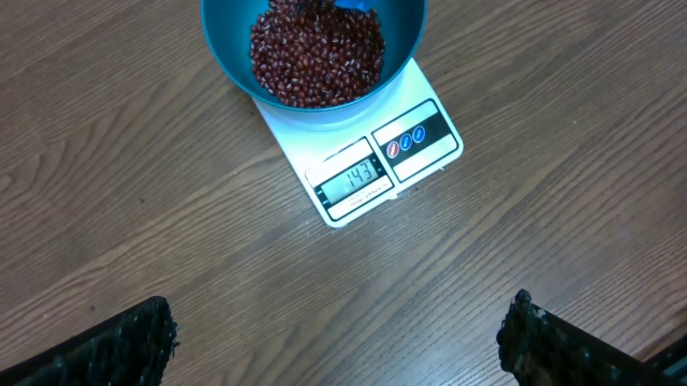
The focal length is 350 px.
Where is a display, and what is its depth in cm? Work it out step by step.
Position in the image: (361, 175)
Edges: (326, 195), (373, 167)
Span in the image = √((373 − 326)² + (195 − 167)²) = 55 px
True span ≈ 5.2 cm
Distance from the camera = focal length × true span ÷ span in the image = 350 × 5.2 ÷ 55 = 33.1 cm
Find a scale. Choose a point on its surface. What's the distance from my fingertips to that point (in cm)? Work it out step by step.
Where the fingertips would meet: pixel (341, 317), depth ≈ 9.5 cm
Scale: pixel (363, 149), depth ≈ 33.1 cm
Forward = object depth − fingertip depth = 33.1 − 9.5 = 23.6 cm
Right of the fingertips ≈ 1.9 cm
Down from the fingertips ≈ -7.6 cm
Distance = √(forward² + right² + down²) = √(23.6² + 1.9² + (-7.6)²) = 24.9 cm
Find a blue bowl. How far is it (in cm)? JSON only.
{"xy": [230, 15], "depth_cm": 28.8}
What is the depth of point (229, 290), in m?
0.341
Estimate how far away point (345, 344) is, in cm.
33.7
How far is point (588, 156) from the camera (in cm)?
34.8
